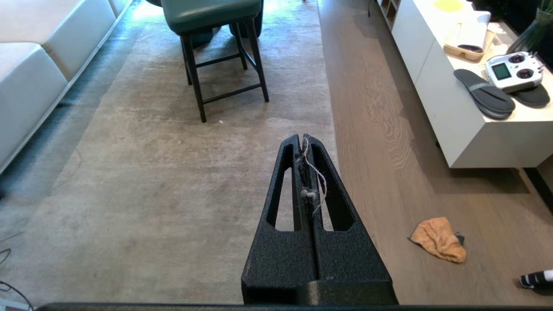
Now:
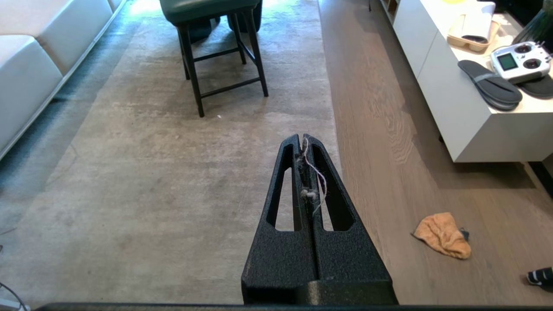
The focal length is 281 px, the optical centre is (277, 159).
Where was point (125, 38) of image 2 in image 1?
[128, 43]
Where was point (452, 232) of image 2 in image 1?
[448, 236]
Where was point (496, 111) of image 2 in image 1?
[490, 120]
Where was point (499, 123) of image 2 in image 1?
[493, 131]
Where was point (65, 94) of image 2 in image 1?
[69, 99]
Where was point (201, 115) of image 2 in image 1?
[203, 120]
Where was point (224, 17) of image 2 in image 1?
[226, 24]
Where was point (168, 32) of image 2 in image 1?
[170, 37]
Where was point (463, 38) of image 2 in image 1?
[459, 47]
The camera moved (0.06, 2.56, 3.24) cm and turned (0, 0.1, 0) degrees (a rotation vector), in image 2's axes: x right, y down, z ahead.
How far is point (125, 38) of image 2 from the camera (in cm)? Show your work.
In image 1: (128, 43)
Lens distortion: small
Corrected for the turn = (128, 43) rotated by (0, -0.1, 0) degrees = (127, 43)
Shift in y = 43 − 38 = 5 px, too small to triangulate
Depth ≈ 215.3 cm
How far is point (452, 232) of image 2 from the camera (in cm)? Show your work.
In image 1: (448, 236)
Lens distortion: small
Corrected for the turn = (448, 236) rotated by (0, -0.1, 0) degrees = (447, 236)
Shift in x = 447 − 452 = -5 px, too small to triangulate
Depth ≈ 110.6 cm
